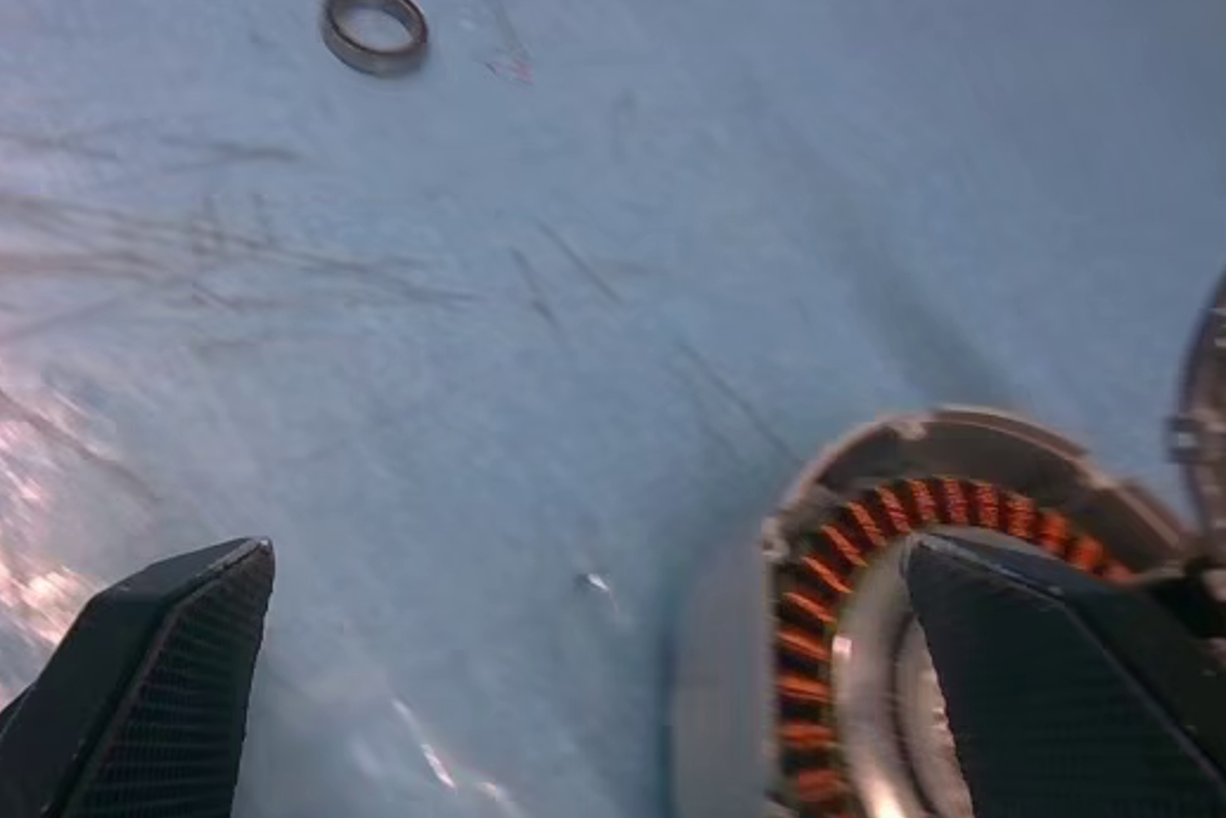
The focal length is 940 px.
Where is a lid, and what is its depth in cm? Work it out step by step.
Pixel: (1215, 423)
Edges: (1212, 297), (1212, 551)
Size in pixels = 551 − 297 = 254 px
Actual size ≈ 3.3 cm
Depth = focal length × actual size / size in pixels = 940 × 3.3 / 254 = 12.2 cm
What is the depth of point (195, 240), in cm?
15.5
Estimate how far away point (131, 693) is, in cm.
6.9
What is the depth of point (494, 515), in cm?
15.4
